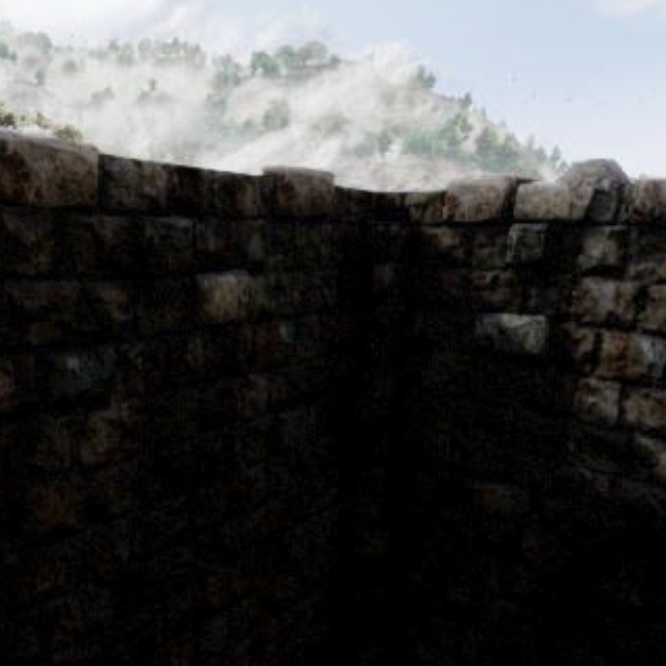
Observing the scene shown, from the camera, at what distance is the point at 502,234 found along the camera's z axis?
6580mm

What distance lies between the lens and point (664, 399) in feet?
19.3

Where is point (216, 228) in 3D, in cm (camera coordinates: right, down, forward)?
(-88, -76, 498)

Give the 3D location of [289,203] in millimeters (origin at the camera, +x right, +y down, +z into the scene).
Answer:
(-375, -1059, 5624)

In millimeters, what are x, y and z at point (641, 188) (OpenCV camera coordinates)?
(2542, -1173, 5846)

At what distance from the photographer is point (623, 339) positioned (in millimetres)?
6038

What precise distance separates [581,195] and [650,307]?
45.0 inches

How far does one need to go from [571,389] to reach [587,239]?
4.44ft

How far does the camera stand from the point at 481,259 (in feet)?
22.0

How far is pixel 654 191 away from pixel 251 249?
3.34m

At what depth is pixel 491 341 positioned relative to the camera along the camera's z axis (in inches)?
258

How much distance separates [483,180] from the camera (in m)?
6.62

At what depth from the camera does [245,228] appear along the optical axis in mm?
5274

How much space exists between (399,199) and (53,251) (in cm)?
411

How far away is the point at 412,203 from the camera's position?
7.05m

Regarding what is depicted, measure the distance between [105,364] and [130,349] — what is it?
8.7 inches

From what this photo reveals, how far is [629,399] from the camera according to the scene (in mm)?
6026
